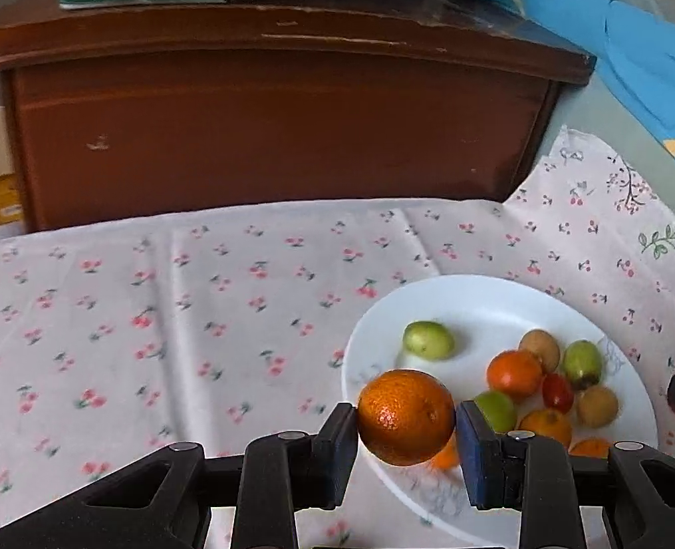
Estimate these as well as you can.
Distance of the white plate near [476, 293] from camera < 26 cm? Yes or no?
no

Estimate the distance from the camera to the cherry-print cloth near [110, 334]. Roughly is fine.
29 cm

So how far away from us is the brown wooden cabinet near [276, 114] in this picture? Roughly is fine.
35 cm

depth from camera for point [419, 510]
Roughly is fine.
21 cm

